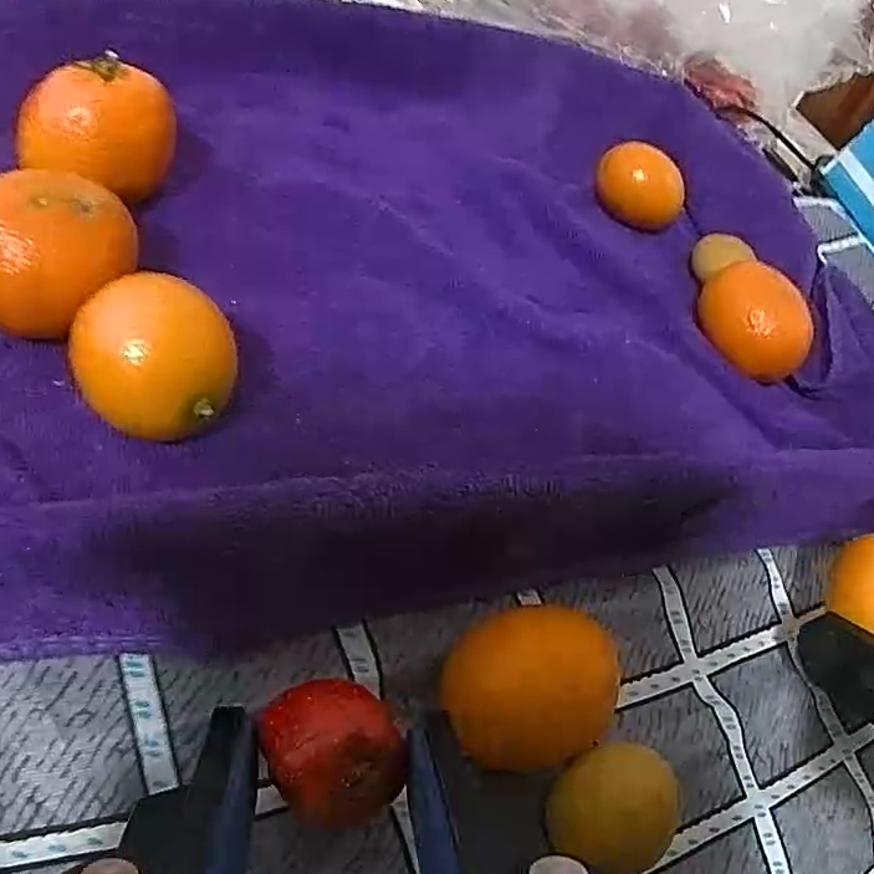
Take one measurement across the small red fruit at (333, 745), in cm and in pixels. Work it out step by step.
True size ≈ 2.5 cm
Edges: (308, 680), (364, 823)
Size in pixels = √((364 − 308)² + (823 − 680)²) = 154 px
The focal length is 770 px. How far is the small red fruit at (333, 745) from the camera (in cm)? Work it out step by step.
Depth = focal length × true size ÷ size in pixels = 770 × 2.5 ÷ 154 = 12.5 cm
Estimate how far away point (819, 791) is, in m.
0.16
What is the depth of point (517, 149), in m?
0.25
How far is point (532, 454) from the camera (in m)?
0.18
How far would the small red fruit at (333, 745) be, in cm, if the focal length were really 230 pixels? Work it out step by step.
Depth = focal length × true size ÷ size in pixels = 230 × 2.5 ÷ 154 = 3.7 cm
